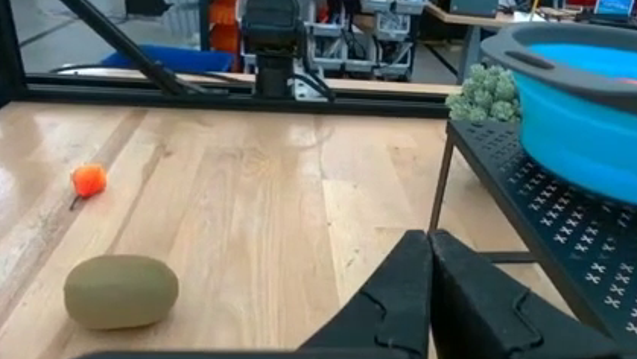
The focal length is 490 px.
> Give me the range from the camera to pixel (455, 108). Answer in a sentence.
Seen from the camera, pixel (455, 108) lies at a depth of 556 mm.
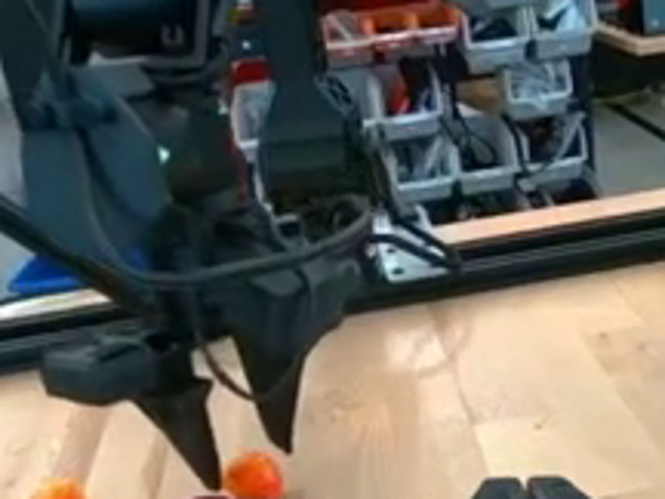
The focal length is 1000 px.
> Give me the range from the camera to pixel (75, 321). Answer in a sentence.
Seen from the camera, pixel (75, 321) lies at a depth of 825 mm.
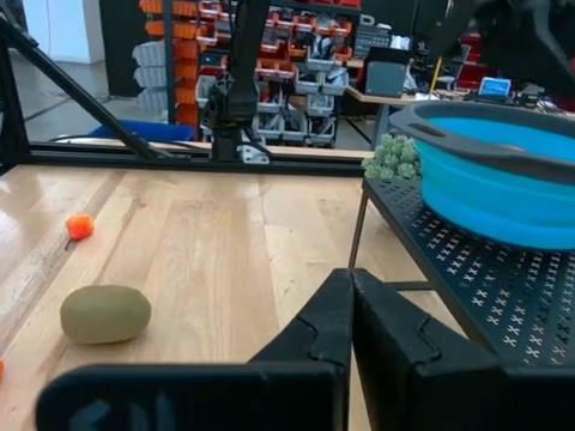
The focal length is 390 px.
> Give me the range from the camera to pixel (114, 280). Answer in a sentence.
Seen from the camera, pixel (114, 280) lies at a depth of 432 mm.
